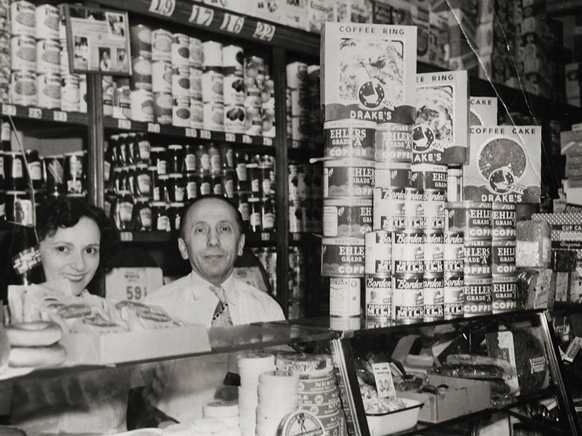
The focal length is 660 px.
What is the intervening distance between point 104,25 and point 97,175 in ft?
2.03

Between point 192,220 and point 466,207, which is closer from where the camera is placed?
point 466,207

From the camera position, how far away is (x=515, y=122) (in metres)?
5.06

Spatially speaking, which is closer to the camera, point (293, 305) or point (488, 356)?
point (488, 356)

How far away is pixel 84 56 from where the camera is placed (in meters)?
2.71

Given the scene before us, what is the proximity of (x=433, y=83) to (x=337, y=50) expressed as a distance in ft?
1.37

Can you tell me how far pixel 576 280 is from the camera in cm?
302

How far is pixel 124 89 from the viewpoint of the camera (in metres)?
2.95

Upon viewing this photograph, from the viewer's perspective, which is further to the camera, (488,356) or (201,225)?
(201,225)

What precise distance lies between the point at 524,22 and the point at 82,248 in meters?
4.09

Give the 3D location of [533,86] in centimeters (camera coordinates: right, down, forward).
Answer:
(186, -101, 503)

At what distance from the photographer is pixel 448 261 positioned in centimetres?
215

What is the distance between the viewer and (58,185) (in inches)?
109

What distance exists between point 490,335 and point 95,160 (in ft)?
5.70

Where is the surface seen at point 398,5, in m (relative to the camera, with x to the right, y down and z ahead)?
(0.69, -1.36, 4.20)

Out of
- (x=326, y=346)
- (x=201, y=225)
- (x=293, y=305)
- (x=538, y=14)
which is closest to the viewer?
(x=326, y=346)

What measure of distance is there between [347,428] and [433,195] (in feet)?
2.73

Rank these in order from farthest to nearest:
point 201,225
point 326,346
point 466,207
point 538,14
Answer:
point 538,14
point 201,225
point 466,207
point 326,346

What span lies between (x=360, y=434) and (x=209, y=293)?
1.58 meters

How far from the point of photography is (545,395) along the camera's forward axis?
229 cm

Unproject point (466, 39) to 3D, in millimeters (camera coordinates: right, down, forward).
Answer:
(1233, -1255, 4607)

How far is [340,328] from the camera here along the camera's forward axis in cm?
175

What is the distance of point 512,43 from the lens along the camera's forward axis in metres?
4.98
